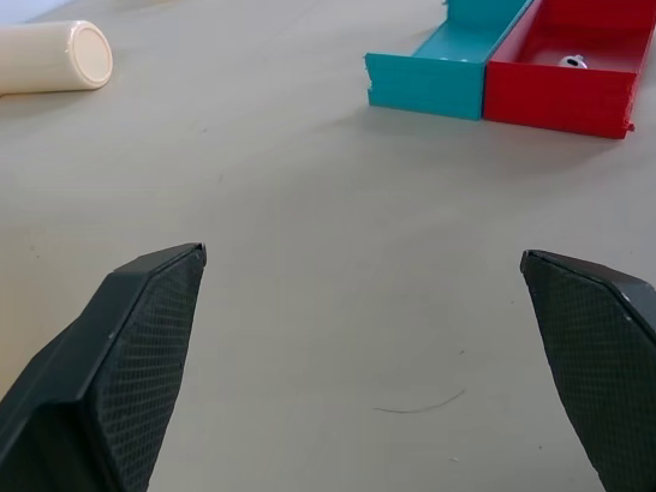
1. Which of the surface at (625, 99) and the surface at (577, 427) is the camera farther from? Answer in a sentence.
The surface at (625, 99) is the more distant one.
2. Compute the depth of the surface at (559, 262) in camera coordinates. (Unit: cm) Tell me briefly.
8.9 cm, roughly.
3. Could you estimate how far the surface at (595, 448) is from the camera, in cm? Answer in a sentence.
I'd say 7.4 cm.
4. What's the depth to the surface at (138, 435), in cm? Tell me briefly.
Close to 6.7 cm.
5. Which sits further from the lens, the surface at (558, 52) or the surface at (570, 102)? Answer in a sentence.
The surface at (558, 52) lies farther out.
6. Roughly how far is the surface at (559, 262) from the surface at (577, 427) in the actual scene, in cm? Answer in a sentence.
My estimate is 2.9 cm.
